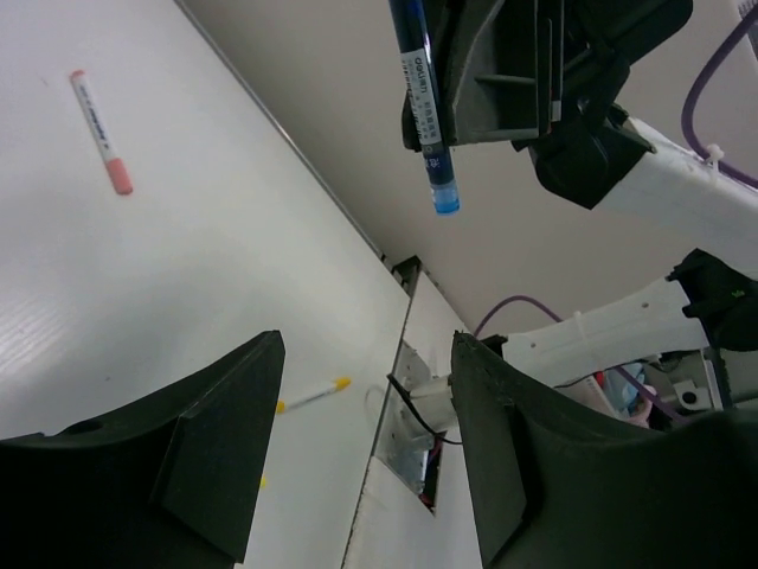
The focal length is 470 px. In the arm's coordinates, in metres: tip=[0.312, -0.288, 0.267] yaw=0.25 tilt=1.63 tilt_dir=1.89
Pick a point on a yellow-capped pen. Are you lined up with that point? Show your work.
Yellow-capped pen: pixel (340, 382)
Where the gripper would land if lowered straight down: (44, 528)
Offset right in the picture ≈ 0.225 m
Offset up in the picture ≈ 0.211 m
Picture right, in the arm's axes = (cos(yaw), sin(yaw)) = (cos(0.25), sin(0.25)) = (0.969, 0.247)
Picture up, in the arm's axes = (-sin(yaw), cos(yaw)) = (-0.247, 0.969)
Move = offset right × picture right + offset up × picture up = 0.225 × (0.969, 0.247) + 0.211 × (-0.247, 0.969) = (0.166, 0.260) m
Goal = tip + move = (0.312, -0.288) + (0.166, 0.260) = (0.478, -0.028) m
Distance to move = √(0.166² + 0.260²) = 0.308 m
Lined up (within 0.02 m)? 0.308 ≥ 0.02, so no
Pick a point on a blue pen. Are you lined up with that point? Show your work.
Blue pen: pixel (409, 18)
Where the gripper would land if lowered straight down: (44, 528)
Offset right in the picture ≈ -0.049 m, ignoring height (the point only appears right of the landing spot because of the viewpoint)
Offset up in the picture ≈ 0.060 m
Picture right, in the arm's axes = (cos(yaw), sin(yaw)) = (cos(0.25), sin(0.25)) = (0.969, 0.247)
Picture up, in the arm's axes = (-sin(yaw), cos(yaw)) = (-0.247, 0.969)
Move = offset right × picture right + offset up × picture up = -0.049 × (0.969, 0.247) + 0.060 × (-0.247, 0.969) = (-0.062, 0.046) m
Goal = tip + move = (0.312, -0.288) + (-0.062, 0.046) = (0.250, -0.242) m
Distance to move = √((-0.062)² + 0.046²) = 0.077 m
Lined up (within 0.02 m)? 0.077 ≥ 0.02, so no
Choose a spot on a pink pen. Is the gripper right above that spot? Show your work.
Pink pen: pixel (114, 165)
Where the gripper would land if lowered straight down: (44, 528)
Offset right in the picture ≈ -0.084 m, ignoring height (the point only appears right of the landing spot because of the viewpoint)
Offset up in the picture ≈ 0.276 m
Picture right, in the arm's axes = (cos(yaw), sin(yaw)) = (cos(0.25), sin(0.25)) = (0.969, 0.247)
Picture up, in the arm's axes = (-sin(yaw), cos(yaw)) = (-0.247, 0.969)
Move = offset right × picture right + offset up × picture up = -0.084 × (0.969, 0.247) + 0.276 × (-0.247, 0.969) = (-0.150, 0.247) m
Goal = tip + move = (0.312, -0.288) + (-0.150, 0.247) = (0.162, -0.041) m
Distance to move = √((-0.150)² + 0.247²) = 0.289 m
Lined up (within 0.02 m)? 0.289 ≥ 0.02, so no
